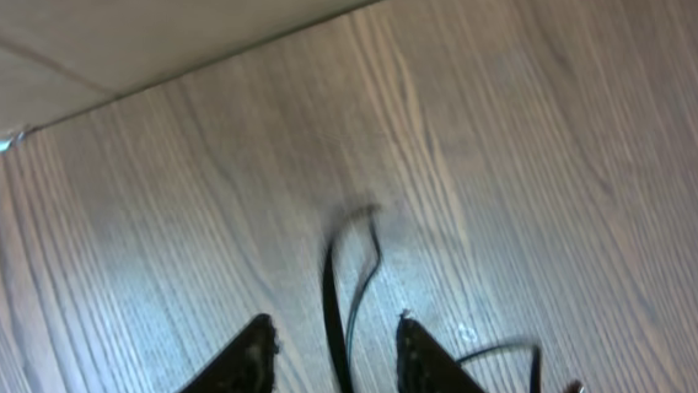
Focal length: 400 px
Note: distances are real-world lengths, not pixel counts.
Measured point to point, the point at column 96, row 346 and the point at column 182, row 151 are 0.175 meters apart.
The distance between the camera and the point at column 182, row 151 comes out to 0.315 meters.
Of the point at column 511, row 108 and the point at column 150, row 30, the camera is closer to the point at column 150, row 30.
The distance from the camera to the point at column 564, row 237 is 0.327 meters.
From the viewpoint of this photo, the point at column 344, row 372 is 0.325 meters away.
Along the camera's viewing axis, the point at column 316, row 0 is 0.295 meters out.
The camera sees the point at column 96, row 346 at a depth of 0.319 meters.
